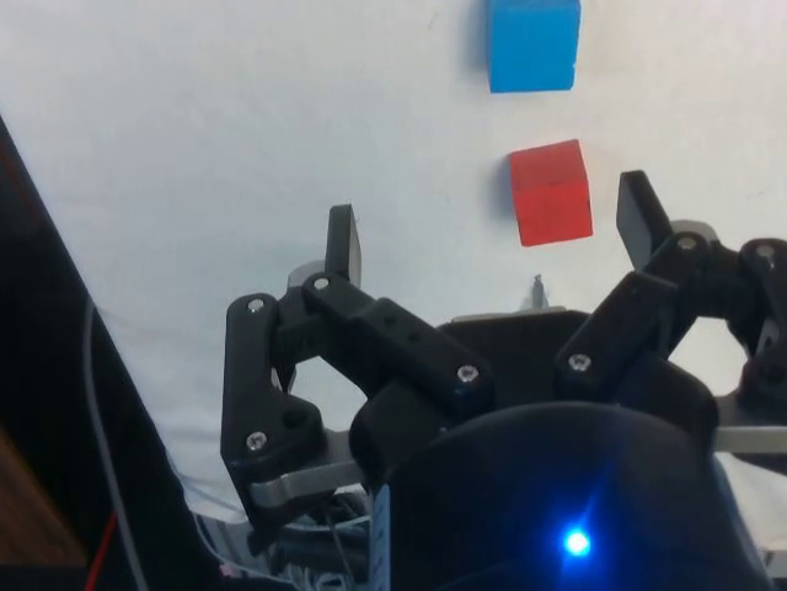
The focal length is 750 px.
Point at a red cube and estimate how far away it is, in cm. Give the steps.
Pixel: (550, 190)
Opposite edges: (539, 147), (558, 241)
Apparent span = sqrt((558 - 539)^2 + (241 - 147)^2) = 96 px
True span ≈ 6.7 cm
Depth = focal length * true span / apparent span = 750 * 6.7 / 96 = 52.3 cm
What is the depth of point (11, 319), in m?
1.38
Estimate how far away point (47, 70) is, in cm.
50.7
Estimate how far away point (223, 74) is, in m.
0.50
